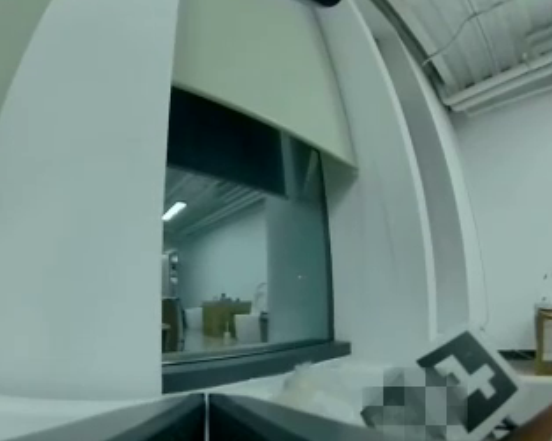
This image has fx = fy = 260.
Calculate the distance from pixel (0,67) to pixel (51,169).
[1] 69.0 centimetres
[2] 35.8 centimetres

[2]

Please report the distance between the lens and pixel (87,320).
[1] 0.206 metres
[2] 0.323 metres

[1]

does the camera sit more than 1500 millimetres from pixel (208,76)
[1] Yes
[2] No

[2]

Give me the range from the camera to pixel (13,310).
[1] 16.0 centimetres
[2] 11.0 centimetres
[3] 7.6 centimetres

[1]

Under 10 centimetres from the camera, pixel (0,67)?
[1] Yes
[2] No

[2]

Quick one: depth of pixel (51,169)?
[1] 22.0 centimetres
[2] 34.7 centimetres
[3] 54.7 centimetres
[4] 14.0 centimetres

[1]

